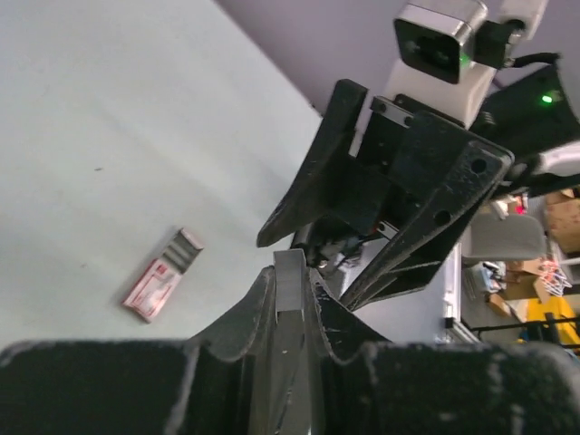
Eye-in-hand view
From where the picture was taken, the point at (377, 153) is about 25.3 centimetres away.
Between the point at (263, 233) and the point at (190, 177), the greater distance from the camera belongs to the point at (190, 177).
The distance from the camera to the point at (551, 34) comes out to 63.0 centimetres.
The nearer to the camera, of the point at (451, 263) and the point at (532, 144), is the point at (532, 144).
